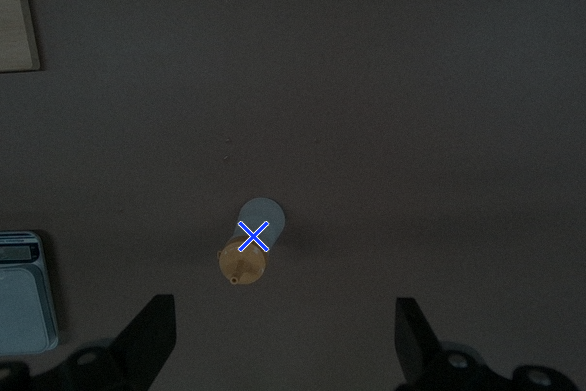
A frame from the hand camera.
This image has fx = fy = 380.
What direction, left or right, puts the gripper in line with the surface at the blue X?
left
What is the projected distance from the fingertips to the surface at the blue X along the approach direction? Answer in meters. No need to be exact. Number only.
0.26
